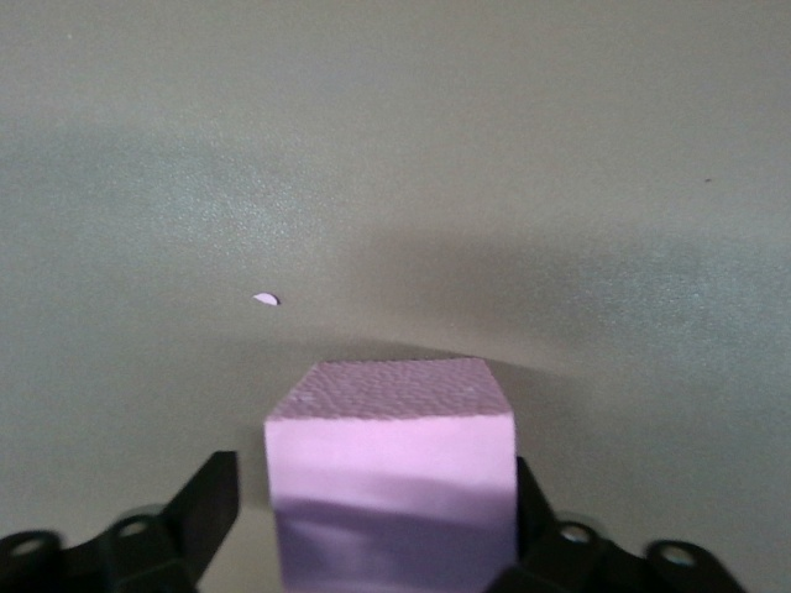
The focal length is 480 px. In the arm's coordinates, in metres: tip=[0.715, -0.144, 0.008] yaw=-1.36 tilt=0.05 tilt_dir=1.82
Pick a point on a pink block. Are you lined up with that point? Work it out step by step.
Pink block: at (388, 421)
Where the gripper would land: (369, 482)
Offset right in the image ≈ 0.010 m
Offset up in the image ≈ 0.039 m
Image right, in the arm's axes = (cos(yaw), sin(yaw)) = (cos(-1.36), sin(-1.36)) = (0.209, -0.978)
Image up, in the arm's axes = (-sin(yaw), cos(yaw)) = (0.978, 0.209)
Move = offset right × image right + offset up × image up = 0.010 × (0.209, -0.978) + 0.039 × (0.978, 0.209) = (0.040, -0.002) m
Goal = tip + move = (0.715, -0.144) + (0.040, -0.002) = (0.755, -0.146) m
Length of the move = √(0.040² + (-0.002)²) = 0.040 m
Lined up (within 0.02 m)? 0.040 ≥ 0.02, so no
